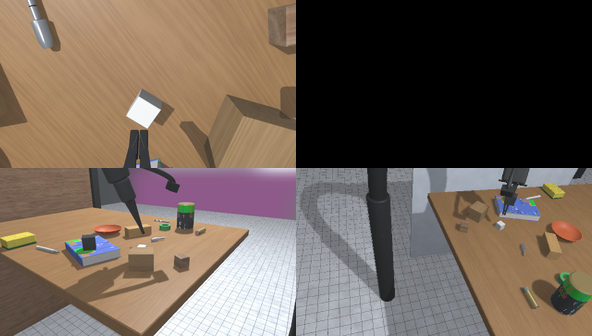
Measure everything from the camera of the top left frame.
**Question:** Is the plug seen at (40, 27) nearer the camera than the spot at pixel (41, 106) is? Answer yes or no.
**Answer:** yes

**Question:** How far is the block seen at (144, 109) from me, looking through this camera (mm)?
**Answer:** about 177 mm

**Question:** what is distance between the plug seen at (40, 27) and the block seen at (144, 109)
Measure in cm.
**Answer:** about 12.2 cm

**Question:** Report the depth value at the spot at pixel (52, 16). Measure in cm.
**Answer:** about 18.3 cm

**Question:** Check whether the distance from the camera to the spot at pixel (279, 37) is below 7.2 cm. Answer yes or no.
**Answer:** no

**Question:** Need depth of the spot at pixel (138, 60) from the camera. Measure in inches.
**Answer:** about 7.4 in

